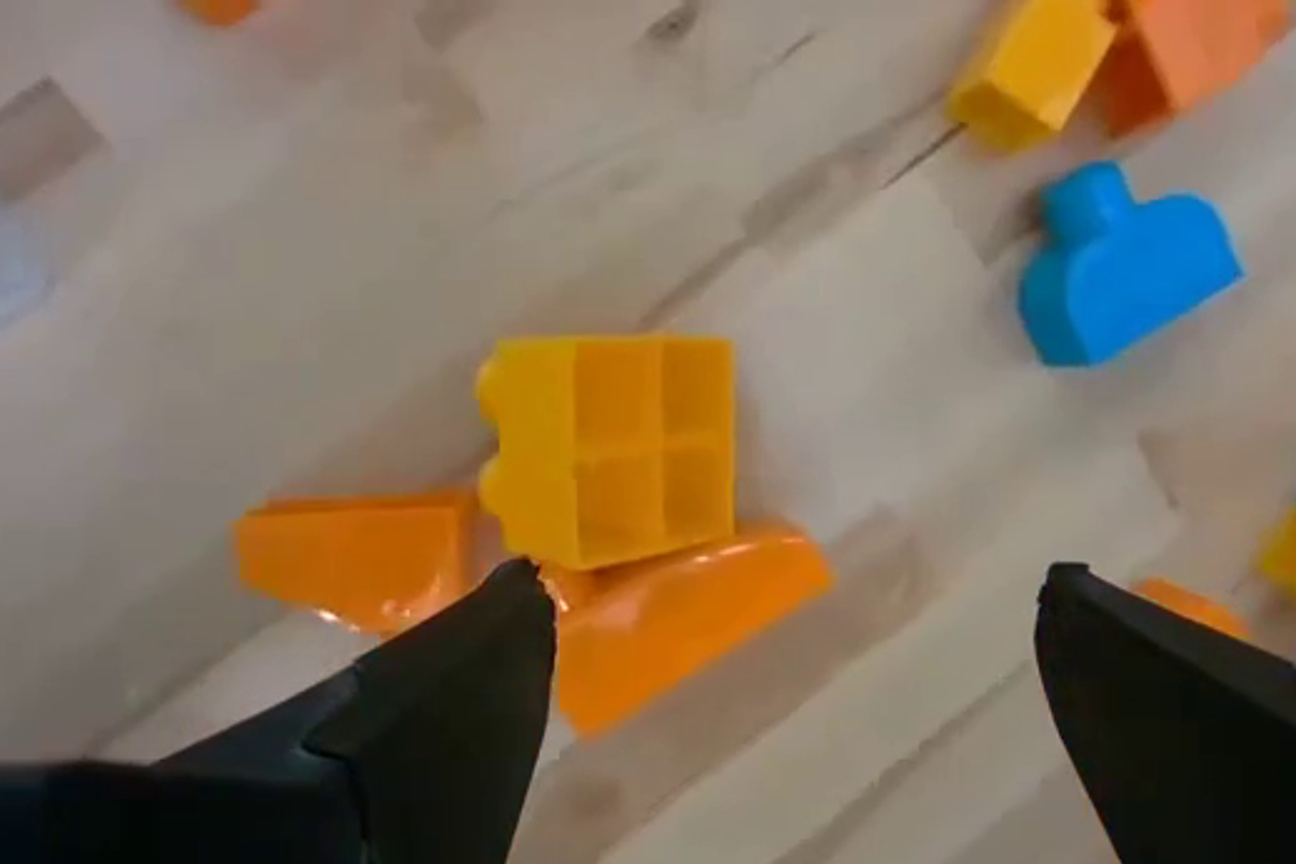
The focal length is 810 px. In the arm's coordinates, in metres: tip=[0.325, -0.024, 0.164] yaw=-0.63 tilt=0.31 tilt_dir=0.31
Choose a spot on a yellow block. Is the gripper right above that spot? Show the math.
Yellow block: pixel (615, 450)
Where the gripper would land: (676, 476)
Offset right in the image ≈ -0.018 m
Offset up in the image ≈ 0.009 m
Image right, in the arm's axes = (cos(yaw), sin(yaw)) = (cos(-0.63), sin(-0.63)) = (0.808, -0.589)
Image up, in the arm's axes = (-sin(yaw), cos(yaw)) = (0.589, 0.808)
Move = offset right × image right + offset up × image up = -0.018 × (0.808, -0.589) + 0.009 × (0.589, 0.808) = (-0.009, 0.018) m
New position = tip + move = (0.325, -0.024) + (-0.009, 0.018) = (0.316, -0.006) m
Distance to move = √((-0.009)² + 0.018²) = 0.02012 m
Lined up (within 0.02 m)? 0.02012 ≥ 0.02, so no
